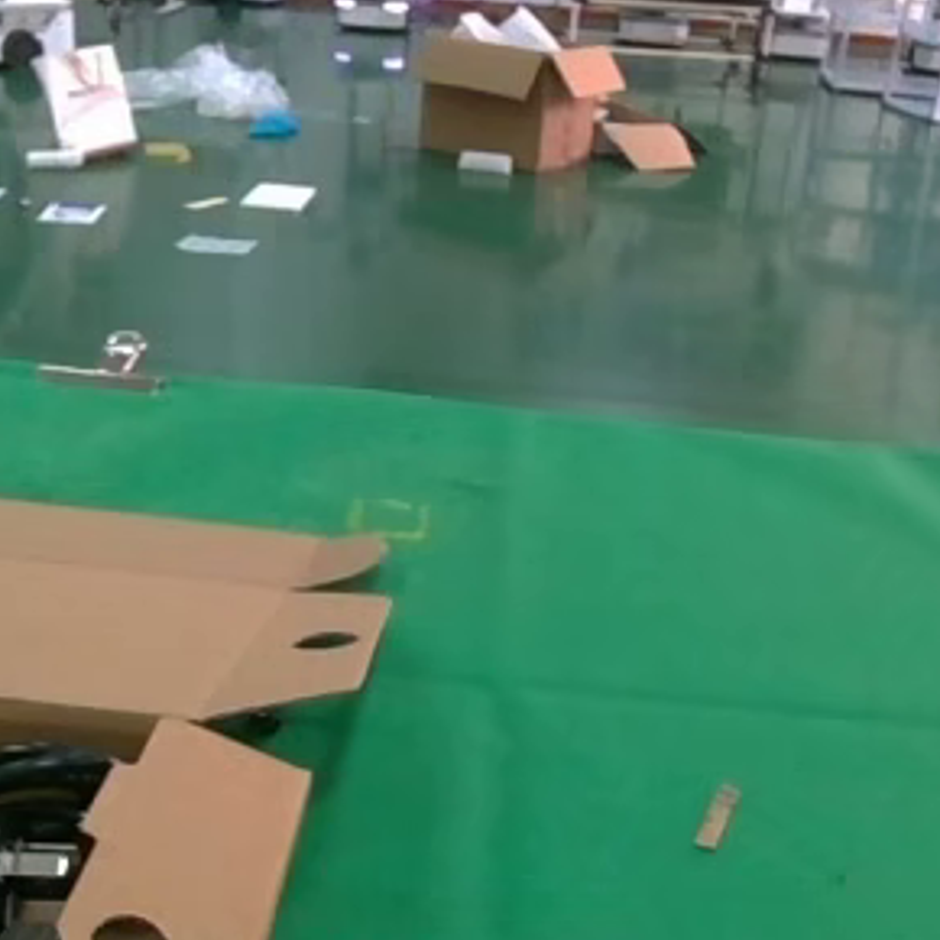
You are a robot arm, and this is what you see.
I'm curious how wide the box @ [520, 102] is.
A) 36 centimetres
B) 17 centimetres
C) 8 centimetres
A
How long is the box @ [520, 102] physically?
A) 57 centimetres
B) 35 centimetres
A
Tell me how far into the scene the box @ [520, 102] sits, measured from the camera.
A) 407 centimetres
B) 244 centimetres
C) 678 centimetres
D) 147 centimetres
A
